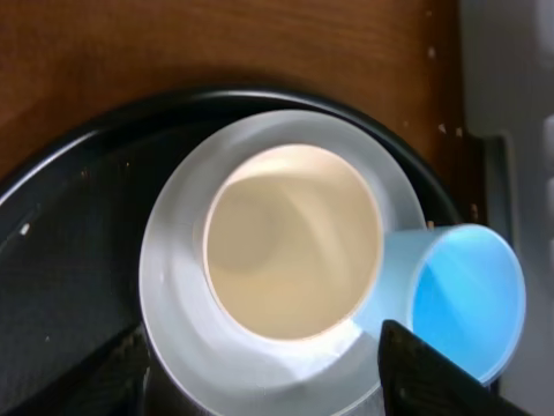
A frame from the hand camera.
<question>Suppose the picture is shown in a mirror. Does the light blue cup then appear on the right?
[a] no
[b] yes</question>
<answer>a</answer>
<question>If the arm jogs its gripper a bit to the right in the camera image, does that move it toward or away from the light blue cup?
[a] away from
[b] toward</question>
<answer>b</answer>
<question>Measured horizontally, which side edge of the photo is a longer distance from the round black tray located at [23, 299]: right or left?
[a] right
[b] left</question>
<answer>a</answer>
